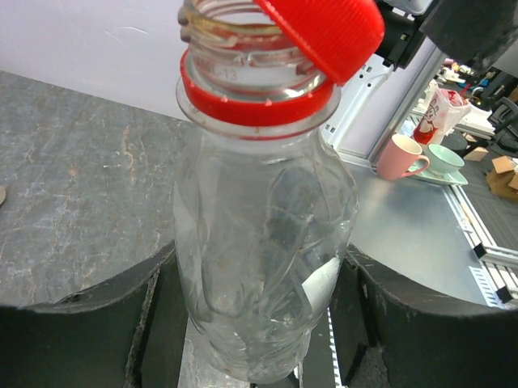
Which side of the pink mug located at column 401, row 151 do I nudge, left or right, so it ends up farther from the middle of the image? -> Left.
If I tell someone to run a cable straight from the camera to one object, which needs more cable, the red cap located at column 338, row 32 or the pink mug located at column 401, row 151? -> The pink mug.
Would the pink mug located at column 401, row 151 appear on the right or left if this photo were shown unmirrored? -> Right.
For someone facing the lens head-on, which arm, left or right, could reach the red cap located at column 338, row 32 without crossing their body? -> Left.
